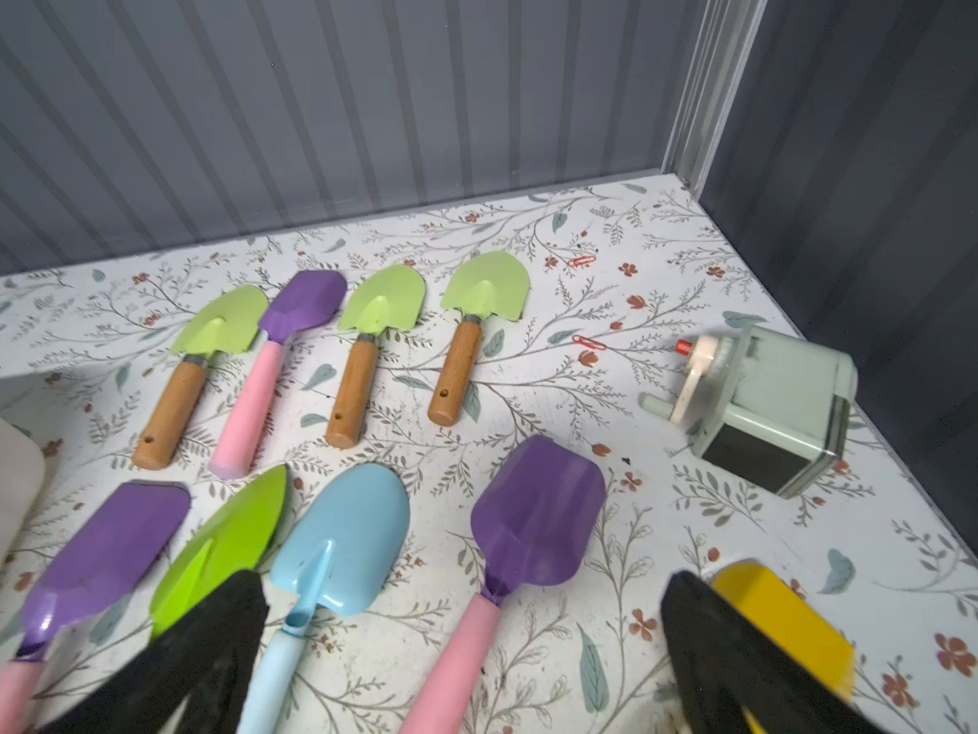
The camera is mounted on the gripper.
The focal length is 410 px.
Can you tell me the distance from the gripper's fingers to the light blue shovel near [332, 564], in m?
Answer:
0.174 m
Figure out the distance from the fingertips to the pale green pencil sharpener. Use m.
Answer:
0.209 m
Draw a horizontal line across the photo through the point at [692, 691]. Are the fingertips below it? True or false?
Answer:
false
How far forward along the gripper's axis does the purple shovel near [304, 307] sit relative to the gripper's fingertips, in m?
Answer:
0.279 m
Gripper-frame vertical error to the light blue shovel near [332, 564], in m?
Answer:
down by 0.118 m
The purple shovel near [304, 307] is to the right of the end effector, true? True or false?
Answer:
false
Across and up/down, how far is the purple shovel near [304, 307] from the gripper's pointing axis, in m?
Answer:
left by 0.145 m; down by 0.035 m
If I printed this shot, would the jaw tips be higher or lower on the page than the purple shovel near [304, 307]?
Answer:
lower
